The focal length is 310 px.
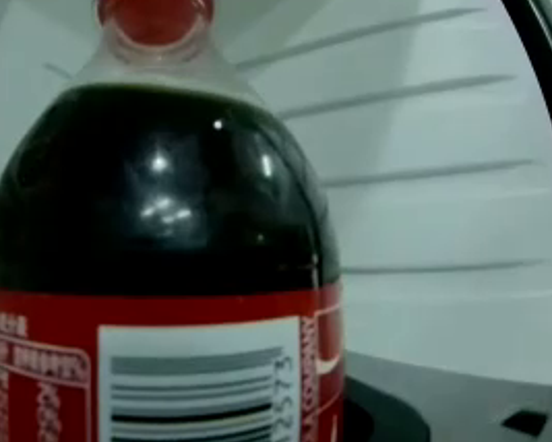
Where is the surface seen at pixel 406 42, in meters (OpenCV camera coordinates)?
(0.074, -0.090, 0.157)

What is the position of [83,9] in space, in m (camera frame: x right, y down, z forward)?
(-0.097, -0.120, 0.126)

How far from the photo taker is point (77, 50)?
0.125 metres

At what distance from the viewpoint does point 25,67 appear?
0.318ft

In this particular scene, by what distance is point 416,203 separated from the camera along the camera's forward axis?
0.148m

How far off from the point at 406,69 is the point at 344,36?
40 millimetres

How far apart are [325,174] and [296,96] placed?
49mm

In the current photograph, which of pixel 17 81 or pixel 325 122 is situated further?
pixel 325 122

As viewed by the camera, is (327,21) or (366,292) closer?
(366,292)

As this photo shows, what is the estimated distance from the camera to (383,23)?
0.530 ft

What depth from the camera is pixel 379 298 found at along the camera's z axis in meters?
0.147

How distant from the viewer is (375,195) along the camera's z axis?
0.154 meters

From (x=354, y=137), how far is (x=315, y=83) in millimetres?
39

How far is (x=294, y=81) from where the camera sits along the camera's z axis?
175 mm

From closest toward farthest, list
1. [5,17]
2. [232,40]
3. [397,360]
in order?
1. [5,17]
2. [397,360]
3. [232,40]

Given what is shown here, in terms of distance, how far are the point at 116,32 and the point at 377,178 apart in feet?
0.427

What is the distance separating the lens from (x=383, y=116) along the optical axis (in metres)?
0.157

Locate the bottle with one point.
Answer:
[160, 294]
